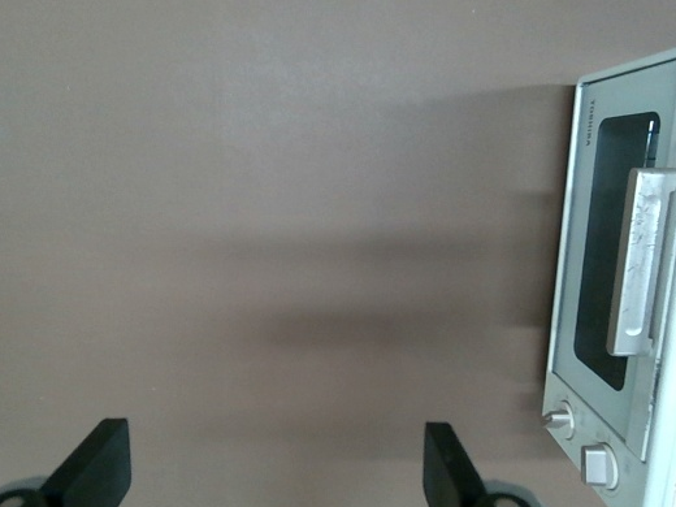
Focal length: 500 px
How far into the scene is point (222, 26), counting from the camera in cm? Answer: Maybe 49.7 cm.
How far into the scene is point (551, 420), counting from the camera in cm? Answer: Maybe 49.7 cm.
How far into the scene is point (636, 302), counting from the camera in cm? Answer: Maybe 36.2 cm.
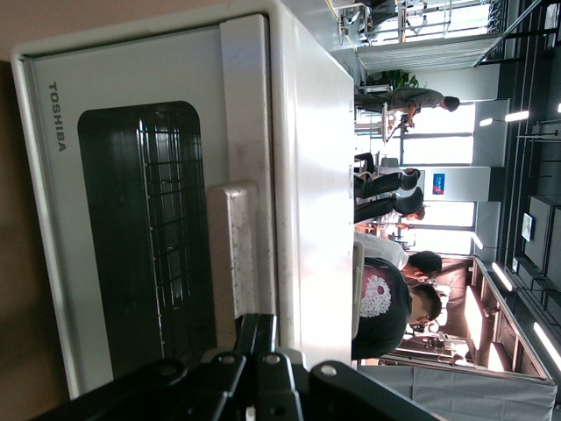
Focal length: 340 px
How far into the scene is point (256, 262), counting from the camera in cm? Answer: Maybe 16.6 cm.
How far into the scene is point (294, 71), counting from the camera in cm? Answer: Maybe 16.2 cm.
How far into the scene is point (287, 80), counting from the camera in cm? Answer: Maybe 15.5 cm.
